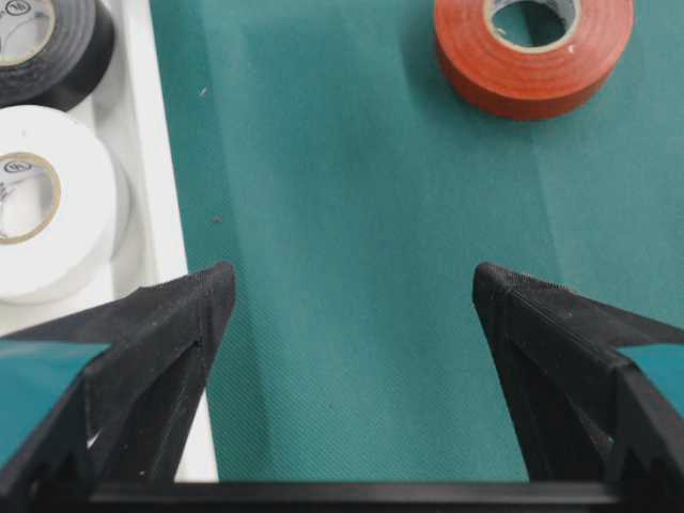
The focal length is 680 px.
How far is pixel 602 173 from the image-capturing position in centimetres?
25.8

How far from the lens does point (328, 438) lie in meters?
0.24

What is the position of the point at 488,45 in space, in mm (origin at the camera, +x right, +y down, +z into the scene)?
(58, -77, 251)

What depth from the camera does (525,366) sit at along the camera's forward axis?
136 mm

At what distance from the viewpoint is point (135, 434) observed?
0.426 feet

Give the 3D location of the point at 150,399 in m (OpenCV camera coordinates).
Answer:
(-0.036, 0.029, 0.136)

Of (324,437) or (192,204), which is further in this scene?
(192,204)

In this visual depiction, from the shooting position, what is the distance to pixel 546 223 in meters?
0.26

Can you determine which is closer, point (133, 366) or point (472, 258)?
point (133, 366)

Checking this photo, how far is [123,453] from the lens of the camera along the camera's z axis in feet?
0.41

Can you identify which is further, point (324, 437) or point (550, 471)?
point (324, 437)

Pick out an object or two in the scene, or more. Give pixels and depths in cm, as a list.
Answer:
- red roll (535,80): 24.7 cm

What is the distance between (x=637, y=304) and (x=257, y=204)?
14.7cm

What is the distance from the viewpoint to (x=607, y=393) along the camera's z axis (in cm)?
9.2

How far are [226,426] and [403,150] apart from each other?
0.411 feet

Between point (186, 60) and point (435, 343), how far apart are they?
0.511 ft

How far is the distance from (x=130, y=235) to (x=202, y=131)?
0.05 m

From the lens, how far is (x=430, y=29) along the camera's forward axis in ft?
0.91
